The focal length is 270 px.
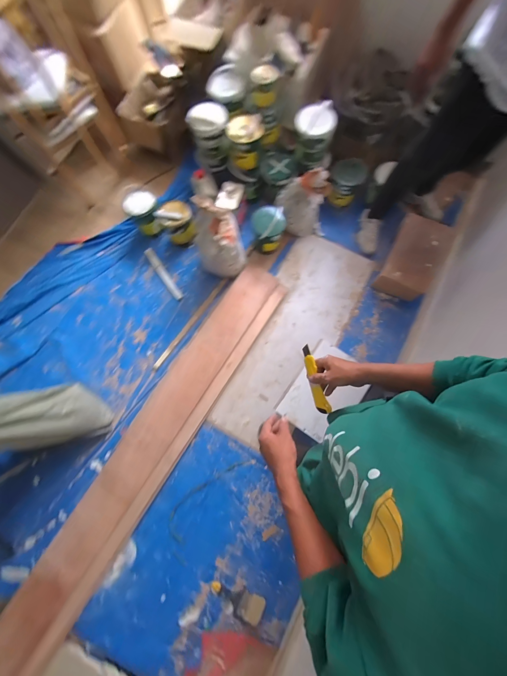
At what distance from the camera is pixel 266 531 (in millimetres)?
1417

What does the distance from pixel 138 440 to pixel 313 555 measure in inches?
49.84

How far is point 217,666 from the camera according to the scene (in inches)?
48.10

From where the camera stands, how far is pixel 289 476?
1.619 feet

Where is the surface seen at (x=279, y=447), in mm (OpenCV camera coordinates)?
(52, 223, 555)

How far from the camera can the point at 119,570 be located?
4.136ft

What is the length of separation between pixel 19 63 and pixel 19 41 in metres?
0.075

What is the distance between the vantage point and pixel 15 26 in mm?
1287

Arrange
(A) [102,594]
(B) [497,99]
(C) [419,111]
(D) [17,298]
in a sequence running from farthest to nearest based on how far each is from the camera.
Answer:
(D) [17,298], (C) [419,111], (A) [102,594], (B) [497,99]

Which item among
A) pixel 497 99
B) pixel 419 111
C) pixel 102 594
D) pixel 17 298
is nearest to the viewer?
pixel 497 99

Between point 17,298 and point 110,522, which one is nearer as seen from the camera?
point 110,522

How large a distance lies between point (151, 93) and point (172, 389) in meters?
1.873

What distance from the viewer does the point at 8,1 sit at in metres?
1.191

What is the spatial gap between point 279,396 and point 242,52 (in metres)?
1.821

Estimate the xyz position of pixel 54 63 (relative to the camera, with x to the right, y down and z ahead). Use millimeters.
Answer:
(-905, -1251, 1241)

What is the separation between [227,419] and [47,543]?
107.9 cm

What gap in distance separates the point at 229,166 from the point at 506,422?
177.9cm

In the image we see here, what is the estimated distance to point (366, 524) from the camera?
0.247 meters

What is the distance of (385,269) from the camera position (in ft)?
4.649

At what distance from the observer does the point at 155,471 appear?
4.741 feet

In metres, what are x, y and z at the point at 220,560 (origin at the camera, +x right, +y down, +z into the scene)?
(-0.160, 1.084, 1.325)

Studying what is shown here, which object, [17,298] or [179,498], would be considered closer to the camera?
[179,498]
